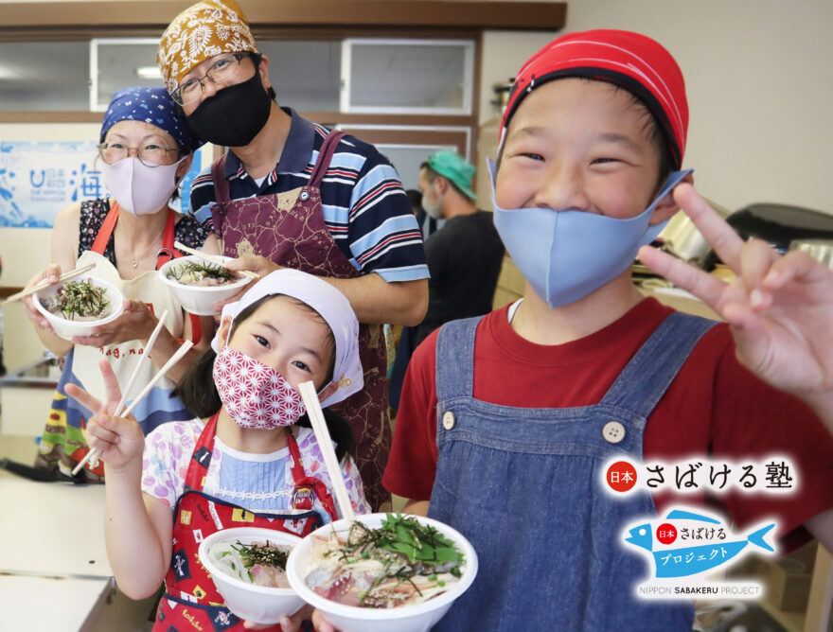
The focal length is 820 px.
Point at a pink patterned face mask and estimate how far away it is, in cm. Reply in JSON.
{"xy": [255, 392], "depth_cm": 89.1}
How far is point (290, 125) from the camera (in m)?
1.190
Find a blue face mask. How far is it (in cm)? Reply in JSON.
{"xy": [574, 245], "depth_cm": 73.8}
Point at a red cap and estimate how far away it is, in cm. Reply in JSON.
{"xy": [614, 69], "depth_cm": 73.1}
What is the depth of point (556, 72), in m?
0.748
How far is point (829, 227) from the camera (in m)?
1.183
